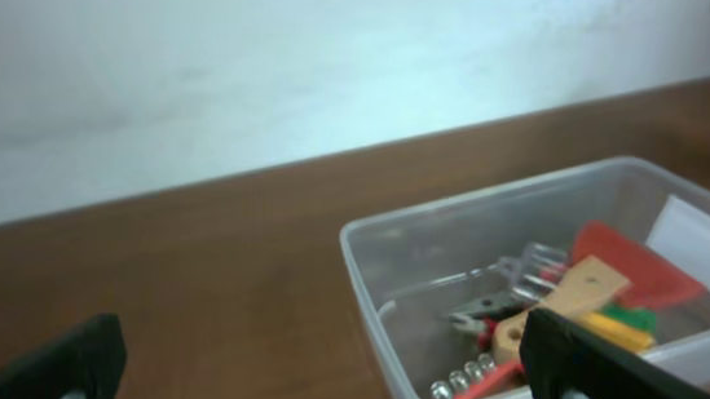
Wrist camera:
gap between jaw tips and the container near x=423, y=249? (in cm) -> Around 32.9 centimeters to the container near x=423, y=249.
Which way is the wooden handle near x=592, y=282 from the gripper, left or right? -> I'd say right.
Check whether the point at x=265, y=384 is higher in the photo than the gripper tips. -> No.
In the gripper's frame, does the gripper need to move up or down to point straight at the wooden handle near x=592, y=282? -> It's down in the gripper's frame.
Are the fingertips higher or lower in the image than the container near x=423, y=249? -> The fingertips are lower in the image.
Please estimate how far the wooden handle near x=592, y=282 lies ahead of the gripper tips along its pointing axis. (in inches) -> 8.1 inches forward.
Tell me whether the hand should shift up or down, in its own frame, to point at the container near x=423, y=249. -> The gripper should go down.
